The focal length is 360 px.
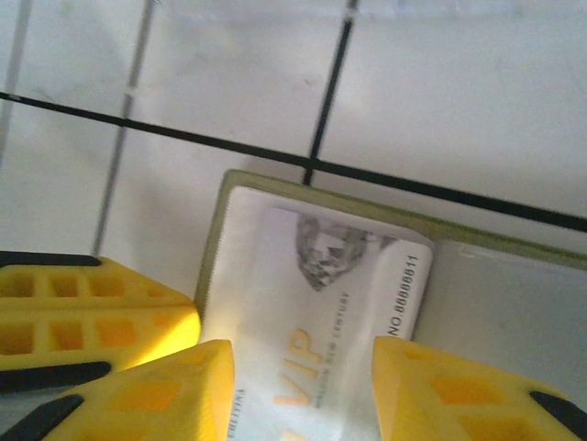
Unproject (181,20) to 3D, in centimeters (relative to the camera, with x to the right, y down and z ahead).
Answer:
(-4.9, -8.9, 15.8)

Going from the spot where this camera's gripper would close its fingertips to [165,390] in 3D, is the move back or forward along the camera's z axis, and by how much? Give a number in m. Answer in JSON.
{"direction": "back", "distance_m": 0.022}

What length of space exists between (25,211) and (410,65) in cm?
21.1

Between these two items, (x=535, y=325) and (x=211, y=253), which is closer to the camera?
(x=535, y=325)

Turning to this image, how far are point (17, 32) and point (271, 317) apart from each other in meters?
0.226

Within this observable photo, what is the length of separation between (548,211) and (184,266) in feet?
0.428

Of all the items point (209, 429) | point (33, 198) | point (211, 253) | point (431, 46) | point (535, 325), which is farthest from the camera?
point (33, 198)

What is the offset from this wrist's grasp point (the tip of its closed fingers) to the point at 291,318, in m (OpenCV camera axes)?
(-0.003, -0.003, 0.027)

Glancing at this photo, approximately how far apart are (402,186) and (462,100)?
0.032 m

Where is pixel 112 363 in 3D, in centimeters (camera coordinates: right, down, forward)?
(-4.7, 3.6, 9.4)

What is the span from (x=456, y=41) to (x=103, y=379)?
13.0cm

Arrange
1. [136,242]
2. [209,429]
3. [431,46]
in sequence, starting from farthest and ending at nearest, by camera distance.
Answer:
[136,242] > [431,46] > [209,429]

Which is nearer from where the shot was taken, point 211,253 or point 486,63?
point 486,63

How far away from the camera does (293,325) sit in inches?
4.72

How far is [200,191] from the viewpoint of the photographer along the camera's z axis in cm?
15.1

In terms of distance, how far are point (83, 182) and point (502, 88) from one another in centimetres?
18.5

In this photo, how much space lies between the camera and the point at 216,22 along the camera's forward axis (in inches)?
5.89

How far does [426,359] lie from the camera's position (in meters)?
0.075

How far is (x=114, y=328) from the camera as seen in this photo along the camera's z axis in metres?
0.106

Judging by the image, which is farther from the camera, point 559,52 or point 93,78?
point 93,78

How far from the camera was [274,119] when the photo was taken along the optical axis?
13.7 cm

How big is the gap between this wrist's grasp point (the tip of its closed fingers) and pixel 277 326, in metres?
0.030

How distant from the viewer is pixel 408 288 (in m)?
0.107

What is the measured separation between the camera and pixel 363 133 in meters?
0.123

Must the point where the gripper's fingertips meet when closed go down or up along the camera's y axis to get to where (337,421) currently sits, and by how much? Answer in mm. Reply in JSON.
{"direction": "down", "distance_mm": 27}

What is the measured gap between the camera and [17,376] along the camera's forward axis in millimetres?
82

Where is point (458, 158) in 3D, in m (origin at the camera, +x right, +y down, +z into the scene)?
(0.051, -0.020, 0.110)
